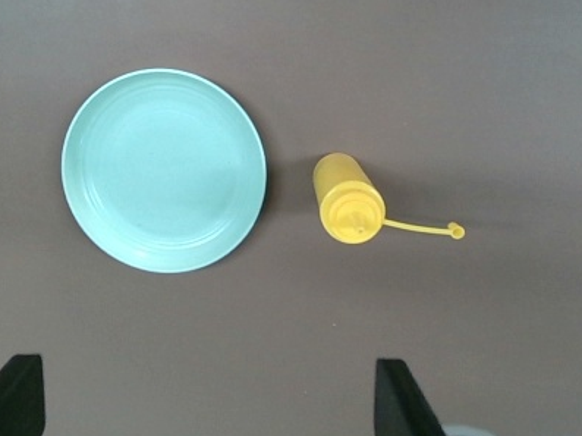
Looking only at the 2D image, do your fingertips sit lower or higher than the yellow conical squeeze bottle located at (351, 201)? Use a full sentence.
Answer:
In the 2D image, the fingertips appear lower than the yellow conical squeeze bottle located at (351, 201).
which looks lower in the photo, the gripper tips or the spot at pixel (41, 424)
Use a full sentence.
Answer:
The spot at pixel (41, 424) is lower in the photo.
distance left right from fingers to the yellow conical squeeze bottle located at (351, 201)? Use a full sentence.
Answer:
The off-center distance of the yellow conical squeeze bottle located at (351, 201) from the gripper centerline is 3.3 inches to the right.
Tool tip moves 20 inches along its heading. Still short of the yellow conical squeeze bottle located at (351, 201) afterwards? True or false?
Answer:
False
